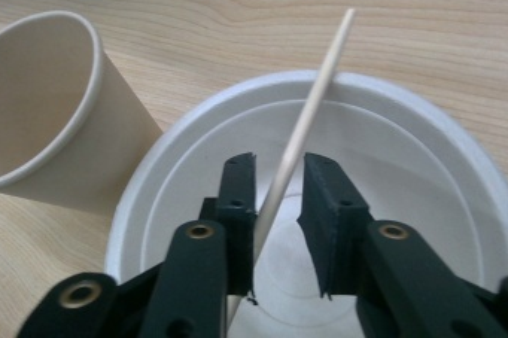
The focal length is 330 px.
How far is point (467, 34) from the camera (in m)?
0.17
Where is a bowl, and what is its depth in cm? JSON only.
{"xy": [458, 149], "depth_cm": 10.6}
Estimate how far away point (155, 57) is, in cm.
22.5
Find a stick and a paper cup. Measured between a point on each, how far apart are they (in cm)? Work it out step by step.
Stick: pixel (318, 82), depth ≈ 12.7 cm
Paper cup: pixel (18, 93), depth ≈ 14.7 cm
Difference across the image ≈ 13.3 cm
Depth difference = 14.7 − 12.7 = 2.0 cm
Total distance = √(difference across the image² + depth difference²) = √(13.3² + 2.0²) = 13.4 cm
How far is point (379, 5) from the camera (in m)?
0.19
